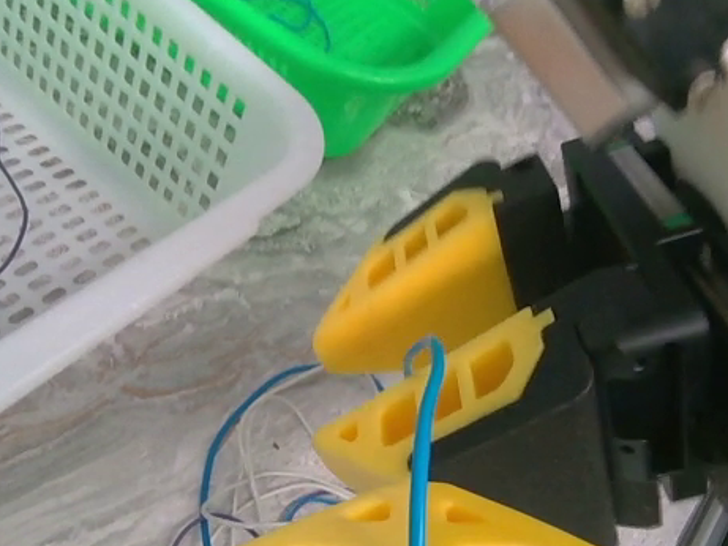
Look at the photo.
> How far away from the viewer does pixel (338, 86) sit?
30.6 centimetres
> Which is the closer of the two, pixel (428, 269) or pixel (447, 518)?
pixel (447, 518)
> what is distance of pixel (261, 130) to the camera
26.9 centimetres
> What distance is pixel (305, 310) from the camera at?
33.2 centimetres
